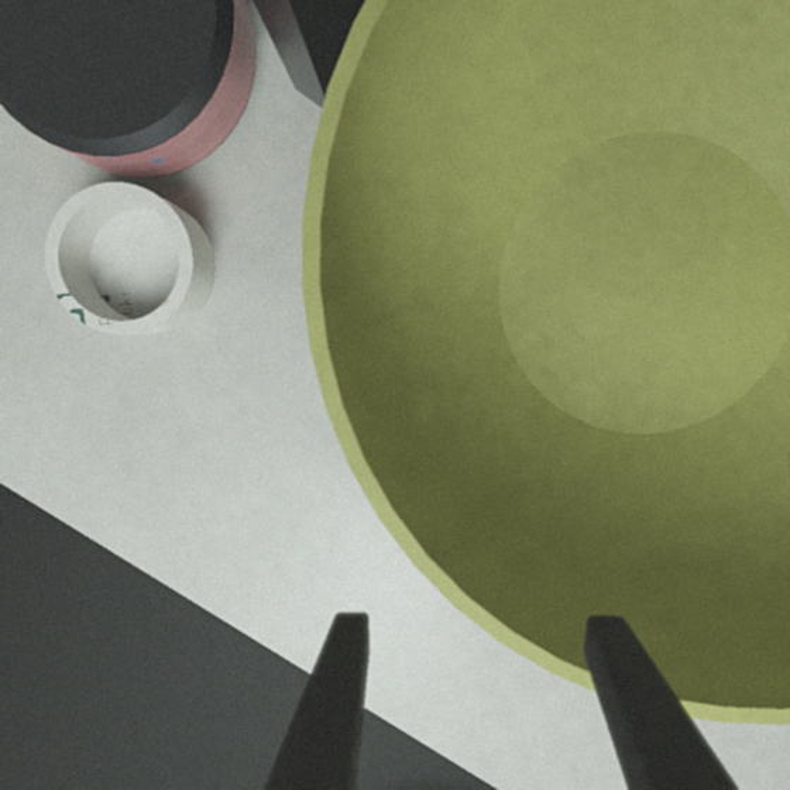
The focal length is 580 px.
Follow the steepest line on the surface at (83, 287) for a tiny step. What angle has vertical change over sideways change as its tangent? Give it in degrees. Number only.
89

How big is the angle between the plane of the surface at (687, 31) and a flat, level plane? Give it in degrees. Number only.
42

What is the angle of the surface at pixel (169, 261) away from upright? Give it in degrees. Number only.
90

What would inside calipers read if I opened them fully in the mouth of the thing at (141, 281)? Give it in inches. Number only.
1.6

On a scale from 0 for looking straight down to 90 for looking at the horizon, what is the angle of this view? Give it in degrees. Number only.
7

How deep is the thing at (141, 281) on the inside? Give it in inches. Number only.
0.7

